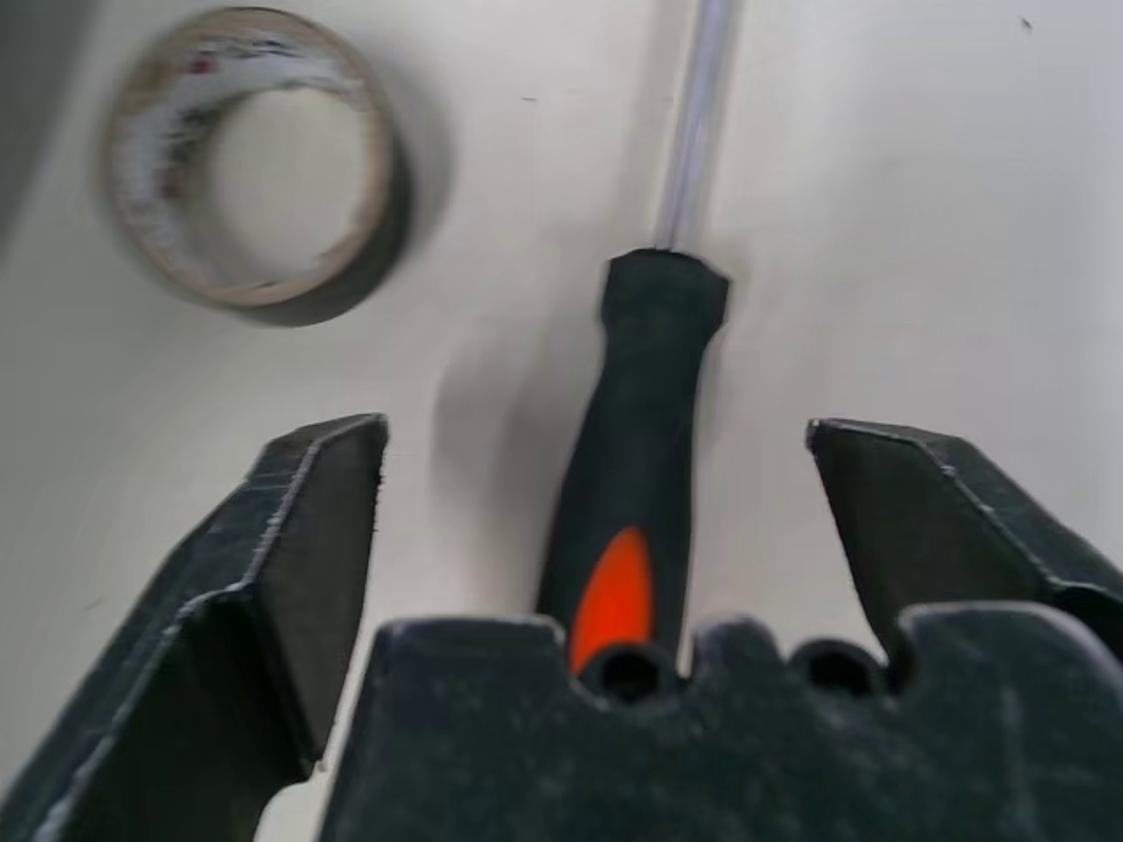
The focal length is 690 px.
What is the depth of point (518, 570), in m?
0.119
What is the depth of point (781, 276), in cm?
12.4
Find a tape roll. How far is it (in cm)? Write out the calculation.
Position in the image: (228, 57)
Edge pixels: (112, 113), (405, 208)
Size in the image = √((405 - 112)² + (208 - 113)²) = 308 px
Actual size ≈ 5.1 cm
Depth = focal length × actual size / size in the image = 690 × 5.1 / 308 = 11.4 cm
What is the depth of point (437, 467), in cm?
12.1
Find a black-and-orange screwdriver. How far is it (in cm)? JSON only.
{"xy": [618, 553], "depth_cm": 11.1}
